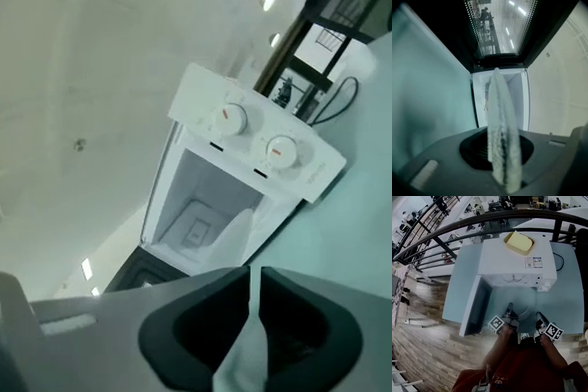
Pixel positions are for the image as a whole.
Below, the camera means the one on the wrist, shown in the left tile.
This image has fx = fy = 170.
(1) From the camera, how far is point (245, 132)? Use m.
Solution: 0.20
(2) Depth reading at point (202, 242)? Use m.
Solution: 0.53
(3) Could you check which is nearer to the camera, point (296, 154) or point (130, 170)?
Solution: point (296, 154)
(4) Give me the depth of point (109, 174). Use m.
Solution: 3.35
